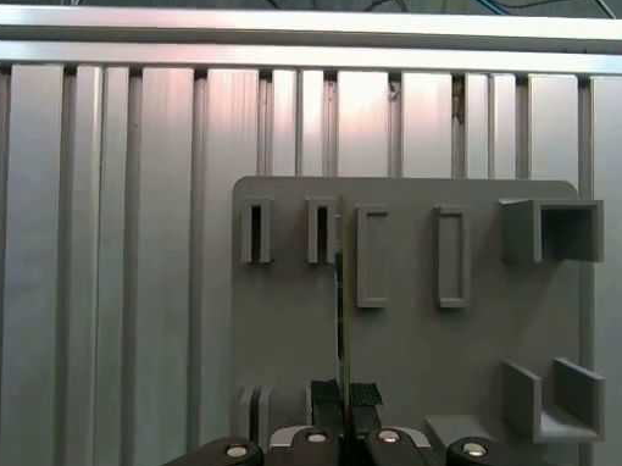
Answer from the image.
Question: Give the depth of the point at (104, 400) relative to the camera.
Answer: 289mm

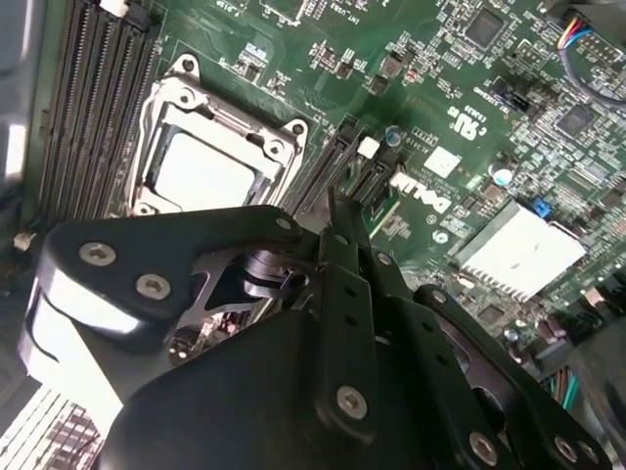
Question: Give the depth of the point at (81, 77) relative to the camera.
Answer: 177mm

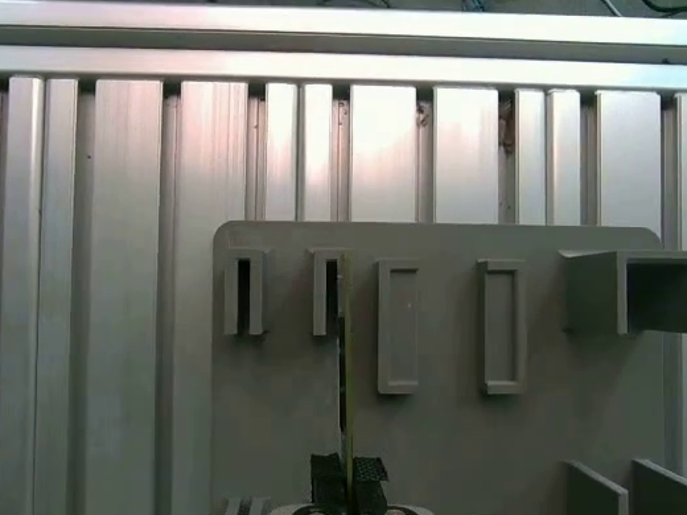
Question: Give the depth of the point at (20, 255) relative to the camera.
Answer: 230mm

